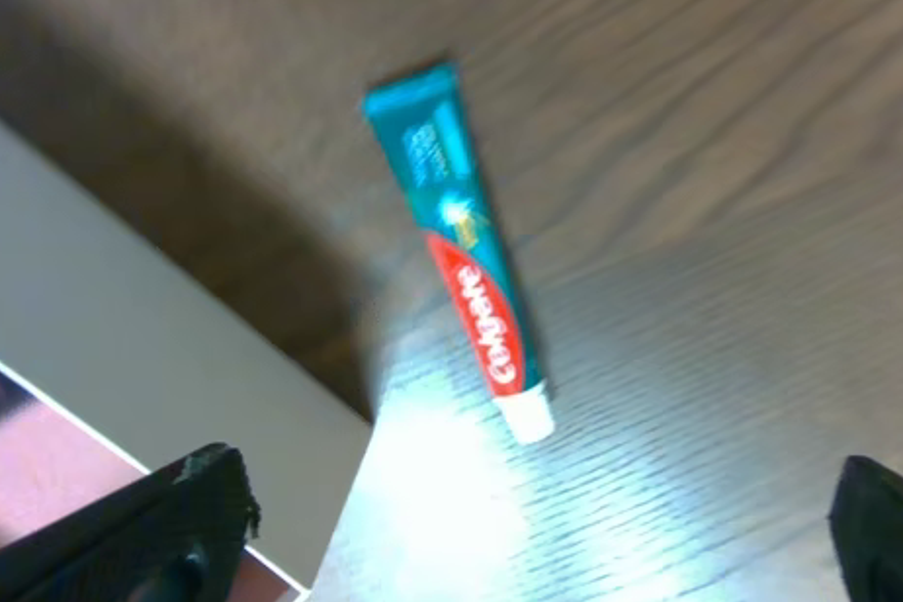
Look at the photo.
| the toothpaste tube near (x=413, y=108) distance from fingertips | 16.7 centimeters |
